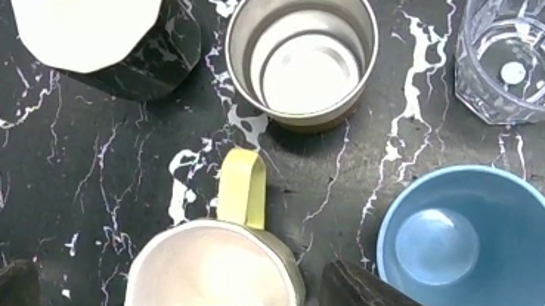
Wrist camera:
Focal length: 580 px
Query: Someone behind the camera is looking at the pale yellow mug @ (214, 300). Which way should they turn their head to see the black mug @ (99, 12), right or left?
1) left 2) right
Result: 1) left
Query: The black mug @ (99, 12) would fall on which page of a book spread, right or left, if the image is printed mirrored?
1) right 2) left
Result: 1) right
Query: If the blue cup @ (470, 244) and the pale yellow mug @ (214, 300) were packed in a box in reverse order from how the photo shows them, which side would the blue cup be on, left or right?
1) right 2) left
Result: 2) left
